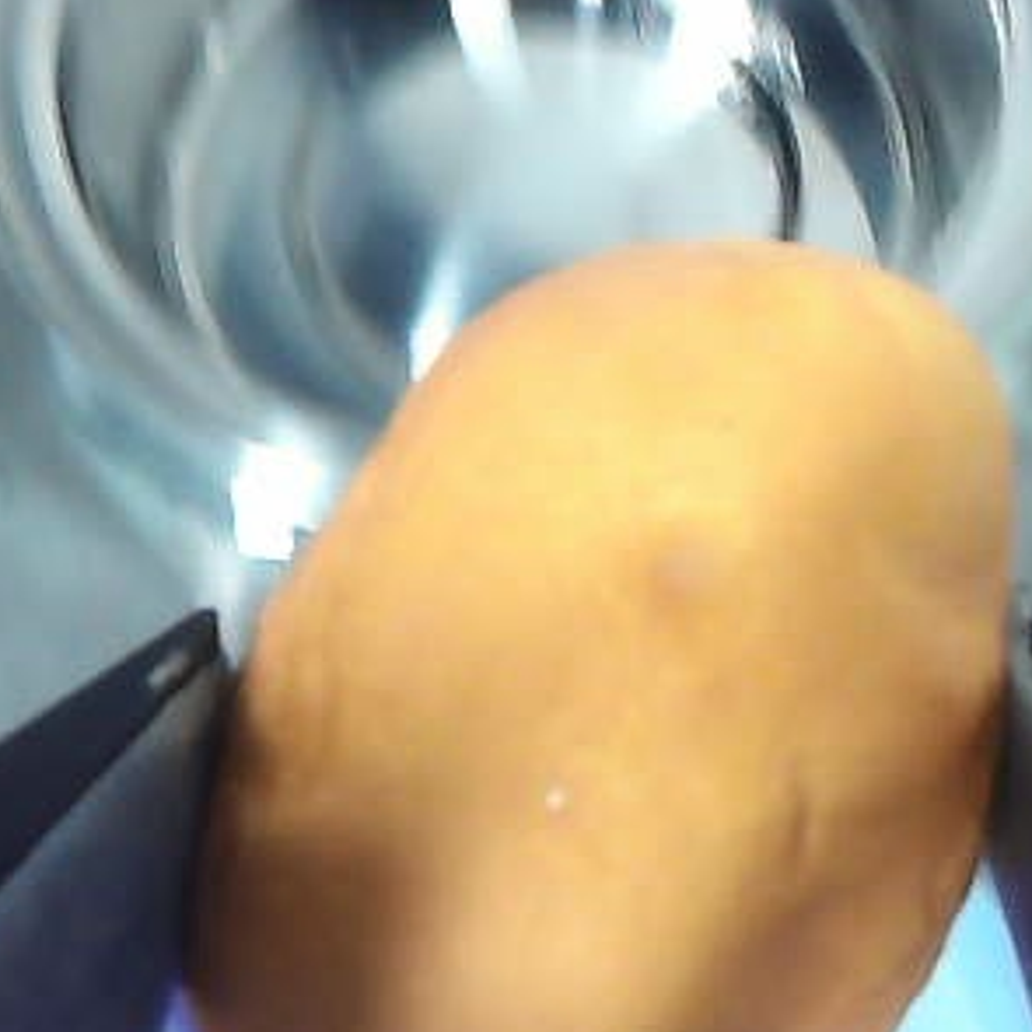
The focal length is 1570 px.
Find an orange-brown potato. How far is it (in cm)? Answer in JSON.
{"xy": [610, 757], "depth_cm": 9.6}
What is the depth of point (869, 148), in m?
0.403
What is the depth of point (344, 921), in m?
0.100
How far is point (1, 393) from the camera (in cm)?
43.1
